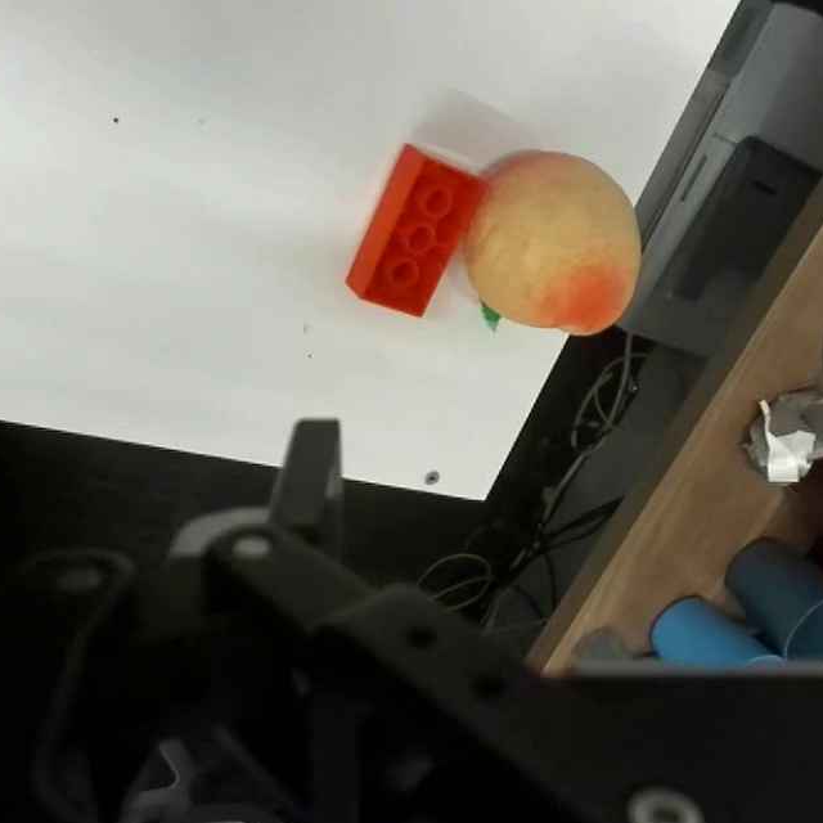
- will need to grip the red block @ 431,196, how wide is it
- The red block @ 431,196: about 4 cm.
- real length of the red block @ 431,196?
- It's about 6 cm long.
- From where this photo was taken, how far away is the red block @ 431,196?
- I'd say 39 cm.
